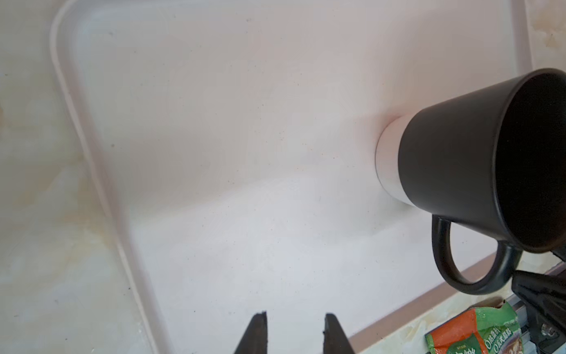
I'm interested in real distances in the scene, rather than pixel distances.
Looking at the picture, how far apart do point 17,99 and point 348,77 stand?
20.4cm

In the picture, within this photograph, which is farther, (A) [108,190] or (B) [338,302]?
(B) [338,302]

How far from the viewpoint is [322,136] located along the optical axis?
205 mm

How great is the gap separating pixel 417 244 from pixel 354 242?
6.5 cm

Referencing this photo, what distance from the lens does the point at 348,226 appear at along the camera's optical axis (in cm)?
21.7

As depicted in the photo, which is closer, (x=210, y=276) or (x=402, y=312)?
(x=210, y=276)

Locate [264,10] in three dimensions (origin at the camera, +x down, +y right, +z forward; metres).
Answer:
(-0.107, -0.012, 0.187)

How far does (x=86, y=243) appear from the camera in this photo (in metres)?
0.168

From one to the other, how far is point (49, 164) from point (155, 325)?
109 millimetres

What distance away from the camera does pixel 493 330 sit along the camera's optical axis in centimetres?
26.7

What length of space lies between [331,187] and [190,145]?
0.345ft

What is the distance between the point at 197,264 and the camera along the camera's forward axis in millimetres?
185

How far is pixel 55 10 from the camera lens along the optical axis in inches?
6.13

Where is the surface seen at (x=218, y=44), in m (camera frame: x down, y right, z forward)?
(-0.081, -0.042, 0.179)

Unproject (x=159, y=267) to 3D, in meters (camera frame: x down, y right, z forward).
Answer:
(0.053, -0.077, 0.179)

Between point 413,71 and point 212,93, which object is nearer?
point 212,93

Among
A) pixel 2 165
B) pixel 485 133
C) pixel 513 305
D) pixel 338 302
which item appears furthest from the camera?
pixel 513 305

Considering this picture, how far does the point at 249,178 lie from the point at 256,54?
80 millimetres

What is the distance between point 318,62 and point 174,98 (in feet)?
0.340

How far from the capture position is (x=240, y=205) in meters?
0.191

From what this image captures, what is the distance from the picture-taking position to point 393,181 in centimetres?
20.2

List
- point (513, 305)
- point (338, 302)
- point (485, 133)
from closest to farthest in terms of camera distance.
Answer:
point (485, 133) → point (338, 302) → point (513, 305)

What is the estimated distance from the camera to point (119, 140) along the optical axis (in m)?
0.167
